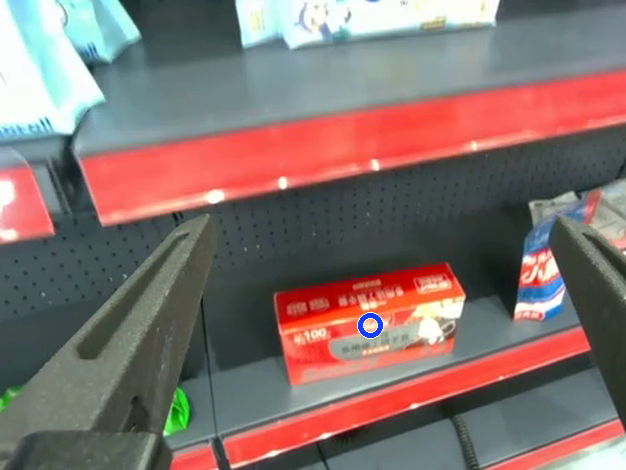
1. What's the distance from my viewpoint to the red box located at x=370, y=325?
55.3 centimetres.
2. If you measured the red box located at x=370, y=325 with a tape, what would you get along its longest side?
23.8 centimetres.
